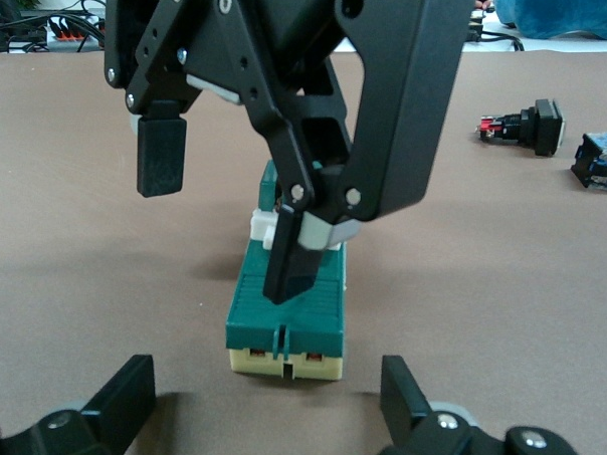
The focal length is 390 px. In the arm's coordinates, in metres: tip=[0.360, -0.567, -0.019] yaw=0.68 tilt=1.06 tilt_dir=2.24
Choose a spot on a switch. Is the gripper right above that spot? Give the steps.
Switch: pixel (287, 313)
Spot straight below the gripper: (268, 379)
Offset right in the picture ≈ 0.009 m
Offset up in the picture ≈ 0.003 m
Picture right, in the arm's axes = (cos(yaw), sin(yaw)) = (cos(0.68), sin(0.68)) = (0.778, 0.629)
Picture up, in the arm's axes = (-sin(yaw), cos(yaw)) = (-0.629, 0.778)
Move = offset right × picture right + offset up × picture up = 0.009 × (0.778, 0.629) + 0.003 × (-0.629, 0.778) = (0.005, 0.008) m
Target = tip + move = (0.360, -0.567) + (0.005, 0.008) = (0.365, -0.559) m
Length of the move = √(0.005² + 0.008²) = 0.009 m
Lined up (within 0.02 m)? 0.009 < 0.02, so yes
